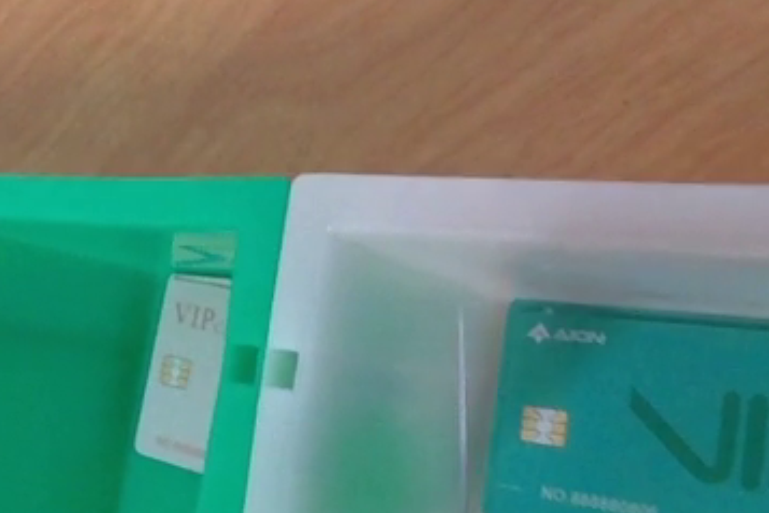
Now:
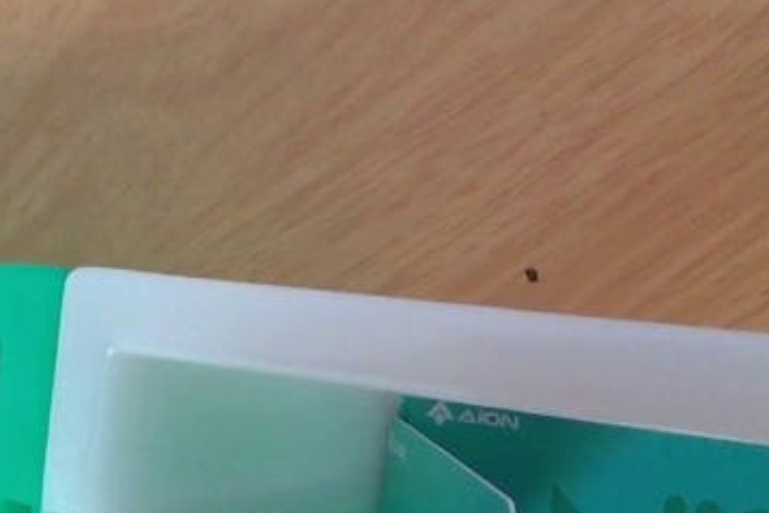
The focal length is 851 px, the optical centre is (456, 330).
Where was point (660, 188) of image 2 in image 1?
[719, 158]
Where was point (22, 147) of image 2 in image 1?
[183, 139]
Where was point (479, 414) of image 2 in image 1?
[571, 333]
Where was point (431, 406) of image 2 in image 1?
[533, 324]
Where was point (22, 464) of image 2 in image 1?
[252, 318]
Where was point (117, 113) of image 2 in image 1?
[267, 109]
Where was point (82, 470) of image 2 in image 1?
[302, 317]
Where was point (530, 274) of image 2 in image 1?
hidden
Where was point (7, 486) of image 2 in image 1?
[239, 336]
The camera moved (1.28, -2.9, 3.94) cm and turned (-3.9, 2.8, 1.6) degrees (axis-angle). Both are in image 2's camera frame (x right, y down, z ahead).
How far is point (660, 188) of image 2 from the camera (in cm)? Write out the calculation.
In image 1: (719, 158)
Lens distortion: small
Corrected for the turn = (719, 158) rotated by (3.9, -2.8, -1.6) degrees = (672, 93)
Shift in y = 93 - 188 = -95 px
Pixels from centre = 93 - 330 = -237 px
Depth = (focal length * move down - pixels from centre * move ahead) / shift = (851 * (-2.9) - (-237) * 3.94) / (-95) = (-2467.9 - (-933.78)) / (-95) = -1534.12 / (-95) = 16.1 cm
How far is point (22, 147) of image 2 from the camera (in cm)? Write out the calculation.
In image 1: (183, 139)
Lens distortion: small
Corrected for the turn = (183, 139) rotated by (3.9, -2.8, -1.6) degrees = (125, 82)
Shift in x = 125 - 22 = 103 px
Pixels from centre = 125 - 456 = -331 px
Depth = (focal length * move right - pixels from centre * move ahead) / shift = (851 * 1.28 - (-331) * 3.94) / 103 = (1089.28 - (-1304.14)) / 103 = 2393.42 / 103 = 23.2 cm
